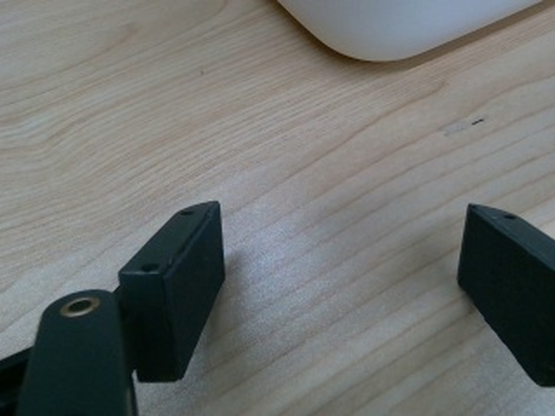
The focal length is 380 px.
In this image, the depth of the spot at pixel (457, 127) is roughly 129mm.
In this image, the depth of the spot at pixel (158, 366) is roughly 69mm.
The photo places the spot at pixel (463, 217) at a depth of 112mm.
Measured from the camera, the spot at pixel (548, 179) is 117mm away.
